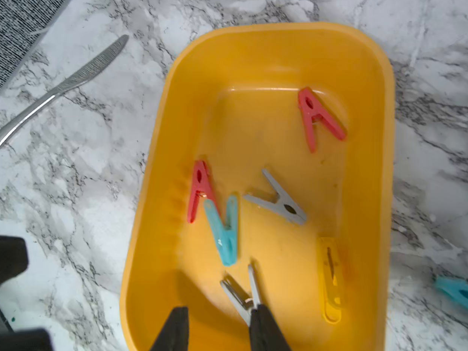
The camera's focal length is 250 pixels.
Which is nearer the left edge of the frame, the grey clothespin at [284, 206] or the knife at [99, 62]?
The knife
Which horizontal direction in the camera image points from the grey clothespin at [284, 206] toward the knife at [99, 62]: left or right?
Left
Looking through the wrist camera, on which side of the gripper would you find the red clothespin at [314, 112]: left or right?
Right
